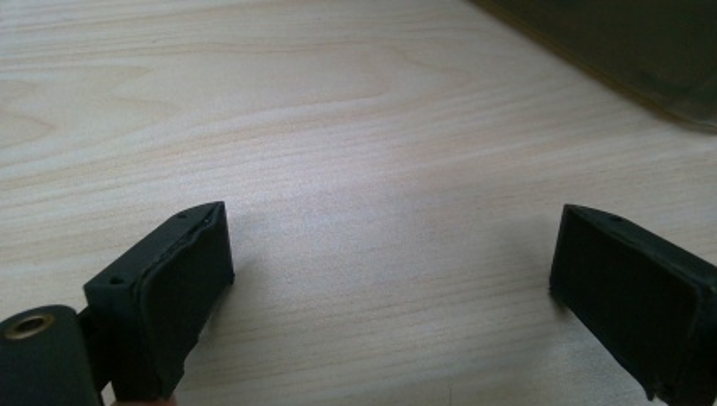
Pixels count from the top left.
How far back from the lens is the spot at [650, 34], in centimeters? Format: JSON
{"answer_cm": 14.5}
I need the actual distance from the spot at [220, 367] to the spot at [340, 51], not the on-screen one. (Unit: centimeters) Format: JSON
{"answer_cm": 11.5}
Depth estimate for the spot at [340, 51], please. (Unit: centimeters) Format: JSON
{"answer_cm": 14.1}
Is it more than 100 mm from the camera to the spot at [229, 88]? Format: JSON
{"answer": true}
